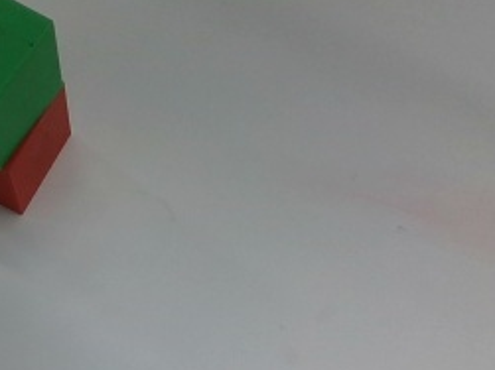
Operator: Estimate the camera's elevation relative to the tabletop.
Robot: The camera is at 39.9 cm.
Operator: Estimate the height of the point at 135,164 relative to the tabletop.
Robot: It's 0.0 cm up.
